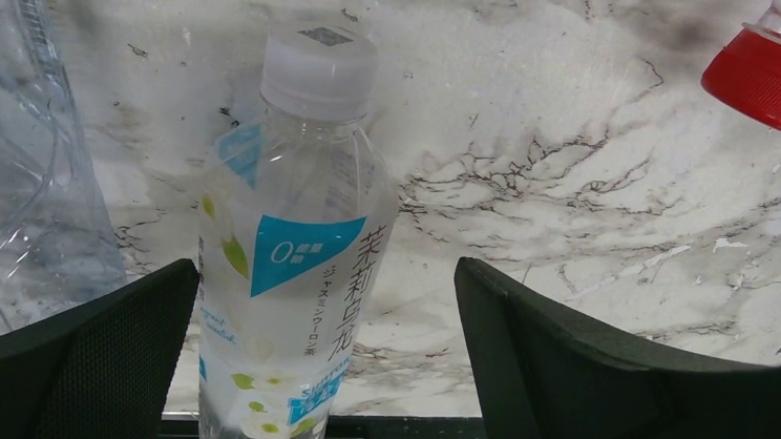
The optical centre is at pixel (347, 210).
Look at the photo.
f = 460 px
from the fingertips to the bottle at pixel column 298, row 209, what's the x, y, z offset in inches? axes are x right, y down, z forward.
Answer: (-0.2, -0.7, -1.1)
